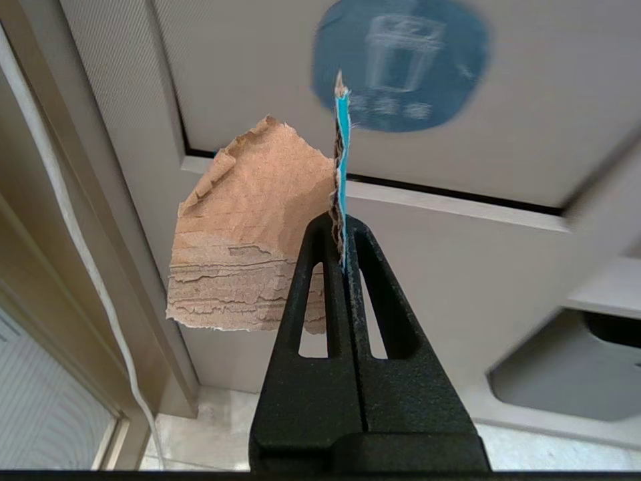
1. Which sits further from the lens, the point at [370, 33] or the point at [640, 438]? Format: JSON
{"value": "point at [640, 438]"}
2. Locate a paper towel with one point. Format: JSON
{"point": null}
3. Is there a scrap in view? Format: JSON
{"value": true}
4. Report the depth value at the point at [503, 447]. Report lengths in centimeters. Format: JSON
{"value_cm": 79.3}
